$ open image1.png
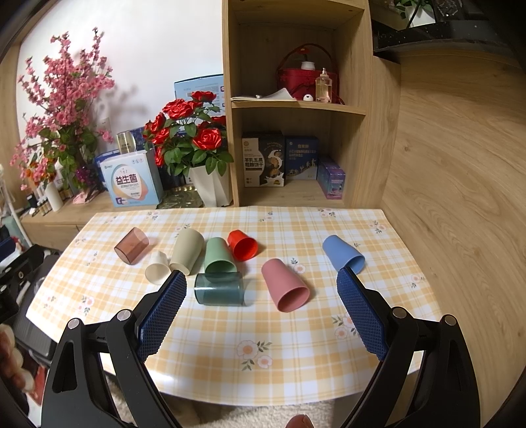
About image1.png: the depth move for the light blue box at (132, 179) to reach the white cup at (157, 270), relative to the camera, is closer
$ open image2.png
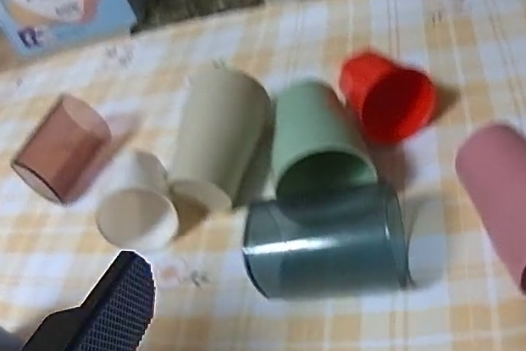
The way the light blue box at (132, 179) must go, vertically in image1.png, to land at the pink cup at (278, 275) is down.
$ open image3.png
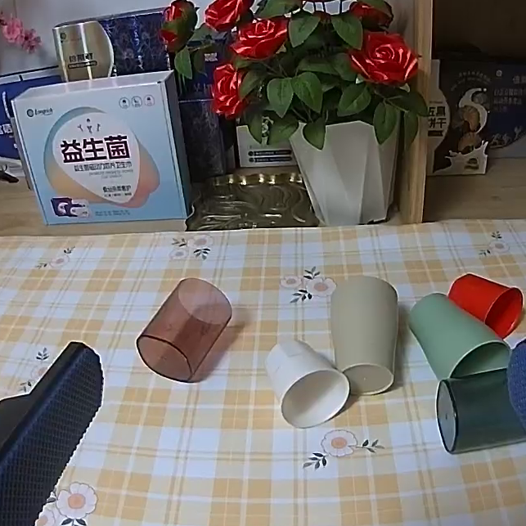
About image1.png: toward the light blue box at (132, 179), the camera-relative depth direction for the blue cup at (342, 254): farther
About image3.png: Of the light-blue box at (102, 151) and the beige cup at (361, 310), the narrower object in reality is the beige cup.
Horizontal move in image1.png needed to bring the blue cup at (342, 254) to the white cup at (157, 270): left.
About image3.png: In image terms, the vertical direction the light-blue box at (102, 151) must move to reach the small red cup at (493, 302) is down.
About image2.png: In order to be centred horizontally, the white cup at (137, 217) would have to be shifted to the right.
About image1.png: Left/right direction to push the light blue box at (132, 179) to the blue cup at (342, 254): right.
